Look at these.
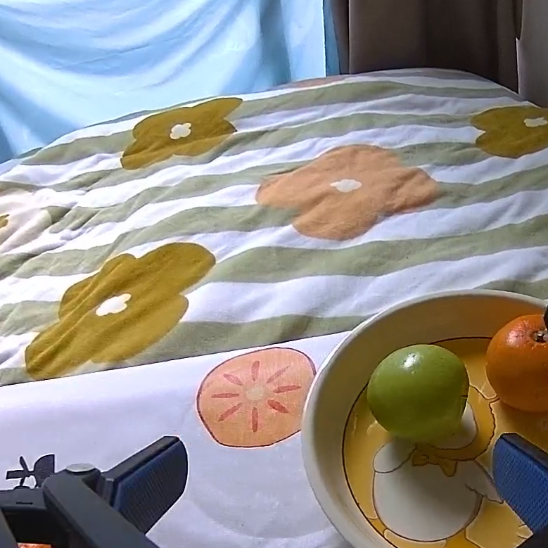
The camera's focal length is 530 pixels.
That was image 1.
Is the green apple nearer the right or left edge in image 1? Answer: right
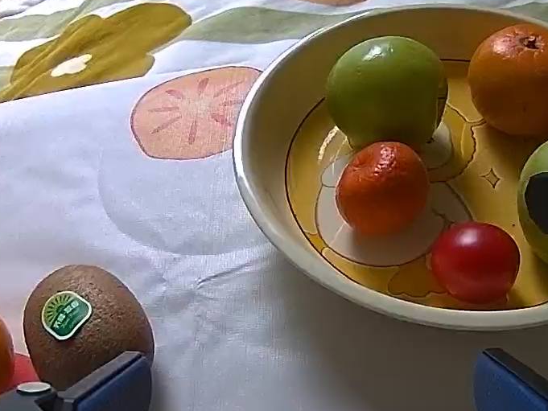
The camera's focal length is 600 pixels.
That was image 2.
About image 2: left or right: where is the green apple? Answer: right
